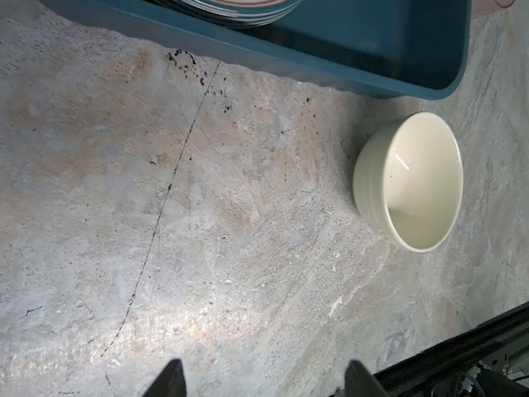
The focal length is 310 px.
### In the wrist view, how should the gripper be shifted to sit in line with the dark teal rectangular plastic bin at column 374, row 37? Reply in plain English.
You'd go 11.6 cm right and 8.0 cm up.

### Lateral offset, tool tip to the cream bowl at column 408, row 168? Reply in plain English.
I'd say 15.4 cm right.

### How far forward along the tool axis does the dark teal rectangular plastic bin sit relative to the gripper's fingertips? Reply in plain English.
28.8 cm or so.

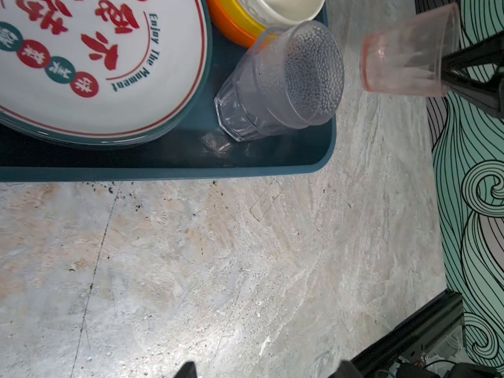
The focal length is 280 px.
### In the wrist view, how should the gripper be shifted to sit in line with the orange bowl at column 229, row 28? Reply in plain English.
You'd go 3.1 cm left and 11.5 cm up.

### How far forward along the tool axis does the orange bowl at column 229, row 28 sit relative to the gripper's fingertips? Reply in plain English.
24.9 cm or so.

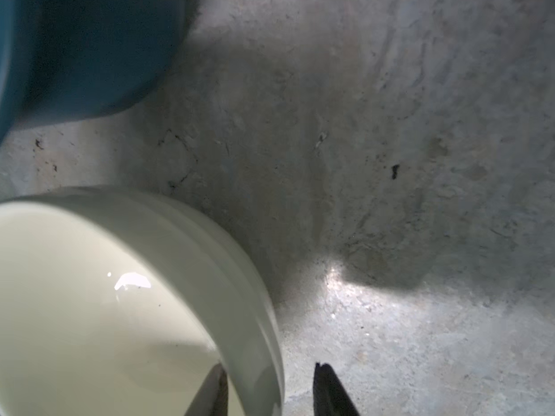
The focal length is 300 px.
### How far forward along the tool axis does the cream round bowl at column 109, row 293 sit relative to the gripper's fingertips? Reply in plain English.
4.7 cm or so.

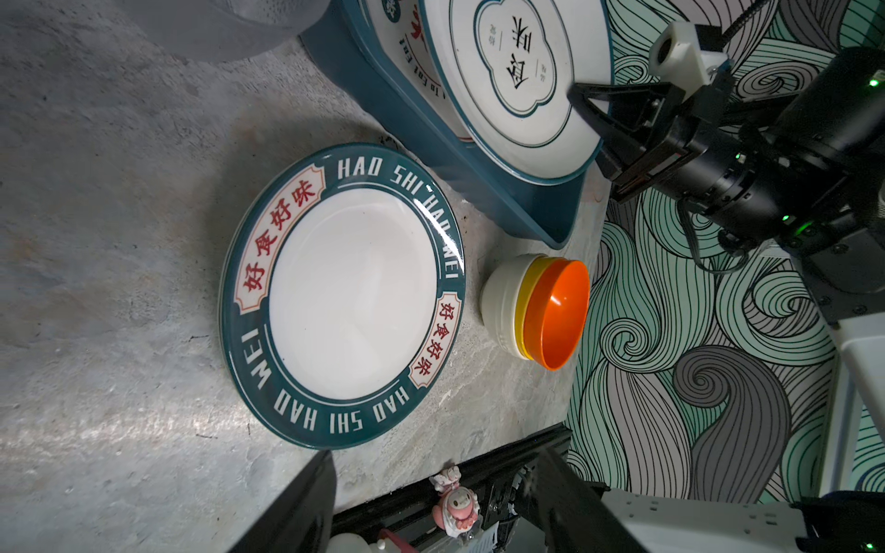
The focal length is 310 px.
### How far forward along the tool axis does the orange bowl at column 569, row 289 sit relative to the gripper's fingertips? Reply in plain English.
24.9 cm or so.

